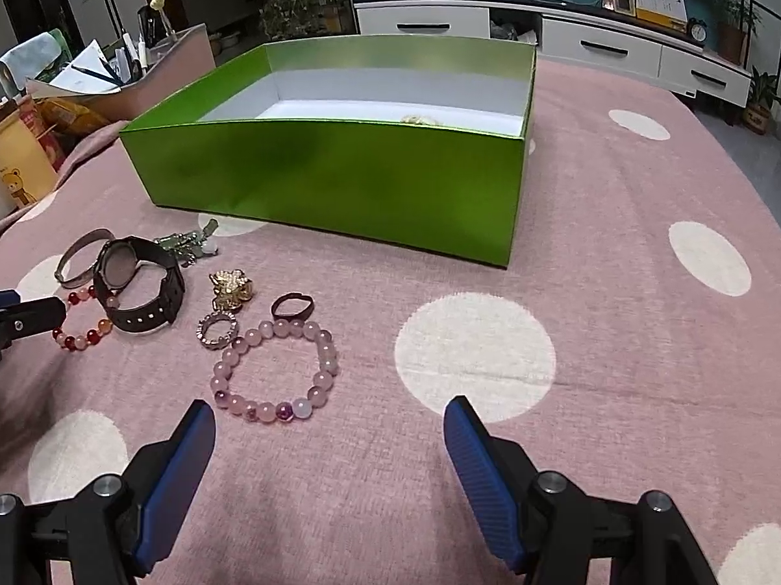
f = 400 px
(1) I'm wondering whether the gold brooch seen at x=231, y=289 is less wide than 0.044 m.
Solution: yep
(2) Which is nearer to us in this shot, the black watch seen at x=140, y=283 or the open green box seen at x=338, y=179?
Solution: the open green box
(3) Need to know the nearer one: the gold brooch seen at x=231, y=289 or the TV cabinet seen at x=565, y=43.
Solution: the gold brooch
